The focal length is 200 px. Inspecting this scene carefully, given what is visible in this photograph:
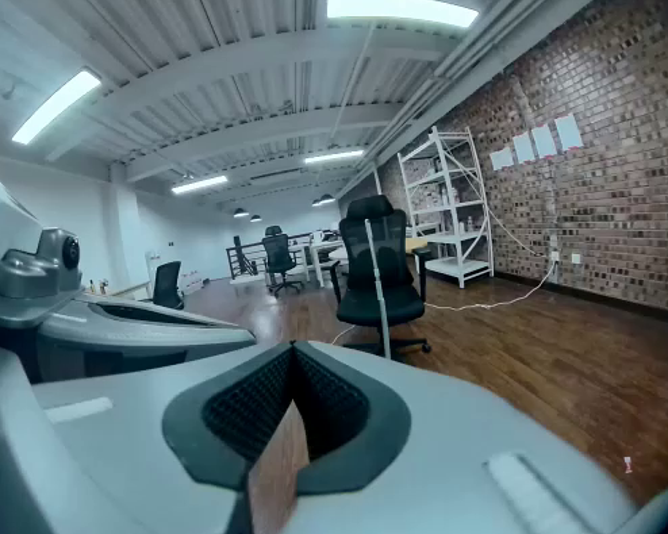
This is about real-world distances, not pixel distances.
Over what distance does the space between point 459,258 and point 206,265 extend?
19.654 feet

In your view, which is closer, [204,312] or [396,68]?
[396,68]

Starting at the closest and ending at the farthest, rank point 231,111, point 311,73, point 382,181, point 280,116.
point 311,73, point 231,111, point 280,116, point 382,181

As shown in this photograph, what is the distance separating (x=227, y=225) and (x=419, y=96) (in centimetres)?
533.5

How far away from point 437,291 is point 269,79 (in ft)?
11.474

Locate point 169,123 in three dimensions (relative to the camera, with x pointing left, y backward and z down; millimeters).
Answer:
(2360, -1939, -2092)

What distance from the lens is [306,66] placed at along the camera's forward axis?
1.786 m

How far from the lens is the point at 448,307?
2.146 m

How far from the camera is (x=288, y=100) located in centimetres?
240.2

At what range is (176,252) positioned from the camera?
436.4cm

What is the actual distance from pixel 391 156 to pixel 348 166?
54.70 inches

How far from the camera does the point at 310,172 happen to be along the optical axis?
16.911 feet

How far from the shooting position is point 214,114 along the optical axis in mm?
2156

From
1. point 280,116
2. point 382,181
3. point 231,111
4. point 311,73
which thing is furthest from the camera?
point 382,181

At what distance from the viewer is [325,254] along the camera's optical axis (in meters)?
4.379

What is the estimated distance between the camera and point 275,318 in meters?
2.640

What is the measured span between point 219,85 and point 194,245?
4686 millimetres

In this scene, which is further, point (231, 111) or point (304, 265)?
point (304, 265)

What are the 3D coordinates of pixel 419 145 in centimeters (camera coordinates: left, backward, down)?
(-169.2, -337.5, -221.9)

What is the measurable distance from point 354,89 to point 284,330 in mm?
3556

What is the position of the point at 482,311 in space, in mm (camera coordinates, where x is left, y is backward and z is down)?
(-1486, -1881, 467)

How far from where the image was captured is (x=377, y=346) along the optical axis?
148.4 cm

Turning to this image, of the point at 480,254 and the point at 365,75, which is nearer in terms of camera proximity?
the point at 365,75
